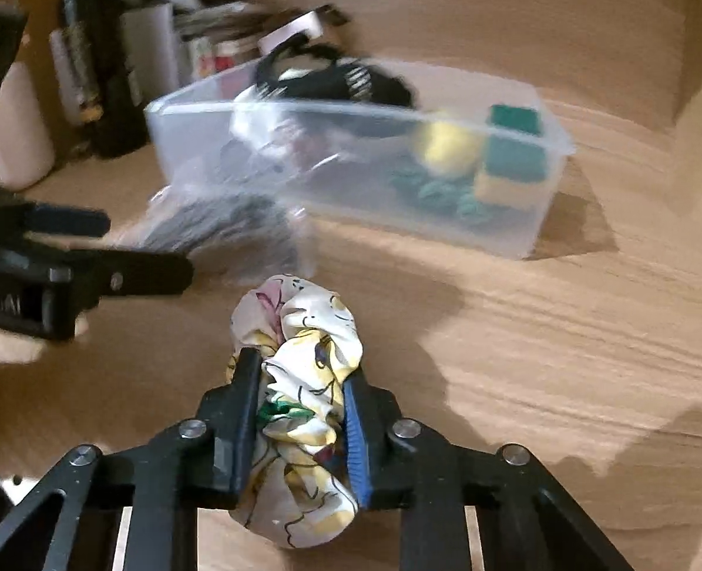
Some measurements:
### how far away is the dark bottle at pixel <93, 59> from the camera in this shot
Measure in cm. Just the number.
24.4

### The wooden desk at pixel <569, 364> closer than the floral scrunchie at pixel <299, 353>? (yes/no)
No

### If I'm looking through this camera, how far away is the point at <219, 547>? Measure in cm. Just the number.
9.1

